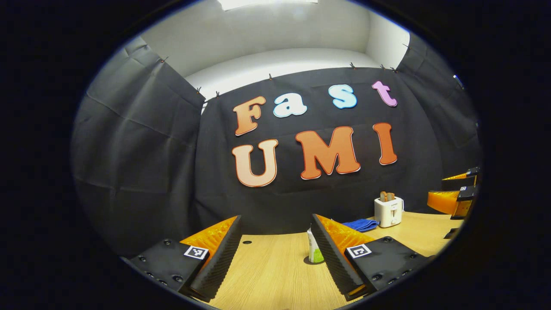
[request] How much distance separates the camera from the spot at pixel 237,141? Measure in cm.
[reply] Depth: 99.3 centimetres.
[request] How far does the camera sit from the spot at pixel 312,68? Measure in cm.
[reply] About 110.0 centimetres from the camera.
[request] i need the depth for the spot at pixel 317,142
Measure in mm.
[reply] 826 millimetres from the camera.
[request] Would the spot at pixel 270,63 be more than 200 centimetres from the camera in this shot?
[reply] nope
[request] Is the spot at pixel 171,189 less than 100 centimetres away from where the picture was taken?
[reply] yep
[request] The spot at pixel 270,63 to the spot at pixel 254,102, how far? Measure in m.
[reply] I'd say 0.862 metres.
